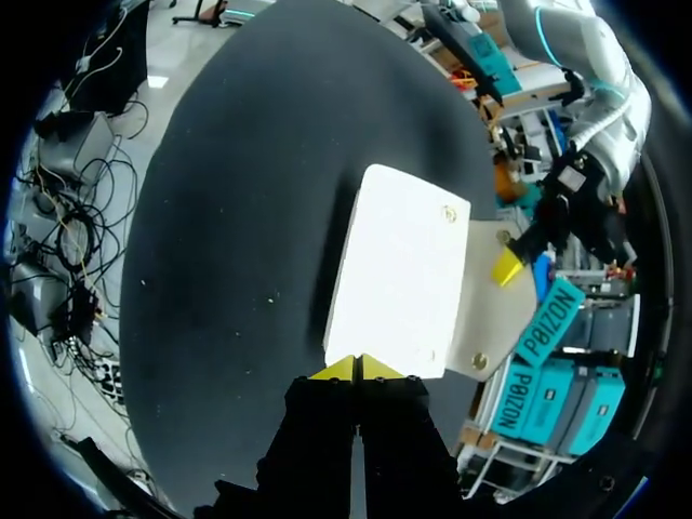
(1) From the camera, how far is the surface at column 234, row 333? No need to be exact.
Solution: 7 inches
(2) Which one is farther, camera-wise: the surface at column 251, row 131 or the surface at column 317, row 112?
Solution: the surface at column 317, row 112
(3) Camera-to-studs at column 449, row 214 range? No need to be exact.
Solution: 9 inches
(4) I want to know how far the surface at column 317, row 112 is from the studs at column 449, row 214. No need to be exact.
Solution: 8 inches
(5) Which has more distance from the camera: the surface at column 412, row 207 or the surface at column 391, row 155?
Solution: the surface at column 391, row 155
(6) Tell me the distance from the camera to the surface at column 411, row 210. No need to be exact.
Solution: 8 inches
